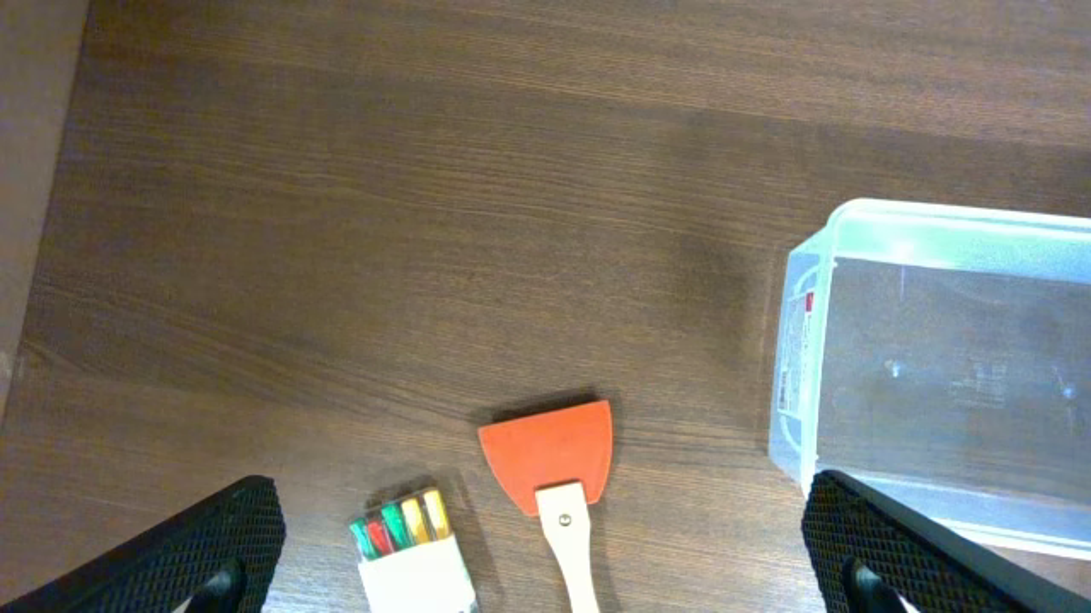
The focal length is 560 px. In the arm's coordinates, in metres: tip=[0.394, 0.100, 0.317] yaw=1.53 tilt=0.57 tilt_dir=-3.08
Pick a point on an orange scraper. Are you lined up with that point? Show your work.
Orange scraper: at (551, 448)
Going straight down, the gripper lands at: (575, 399)
Error right in the image: about -0.017 m
Error up in the image: about -0.035 m
Image right, in the arm's axes = (cos(yaw), sin(yaw)) = (cos(1.53), sin(1.53)) = (0.041, 0.999)
Image up, in the arm's axes = (-sin(yaw), cos(yaw)) = (-0.999, 0.041)
Move = error right * image right + error up * image up = -0.017 * (0.041, 0.999) + (-0.035) * (-0.999, 0.041) = (0.034, -0.018) m
Target = tip + move = (0.394, 0.100) + (0.034, -0.018) = (0.428, 0.082) m
Length of the move = sqrt(0.034^2 + (-0.018)^2) = 0.038 m
Lined up (within 0.02 m)? 0.038 >= 0.02, so no
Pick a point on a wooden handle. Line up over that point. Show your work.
Wooden handle: at (563, 503)
Going straight down, the gripper lands at: (575, 399)
Error right in the image: about -0.008 m
Error up in the image: about -0.072 m
Image right, in the arm's axes = (cos(yaw), sin(yaw)) = (cos(1.53), sin(1.53)) = (0.041, 0.999)
Image up, in the arm's axes = (-sin(yaw), cos(yaw)) = (-0.999, 0.041)
Move = error right * image right + error up * image up = -0.008 * (0.041, 0.999) + (-0.072) * (-0.999, 0.041) = (0.072, -0.011) m
Target = tip + move = (0.394, 0.100) + (0.072, -0.011) = (0.466, 0.089) m
Length of the move = sqrt(0.072^2 + (-0.011)^2) = 0.073 m
Lined up to begin with (within 0.02 m)? 0.073 >= 0.02, so no
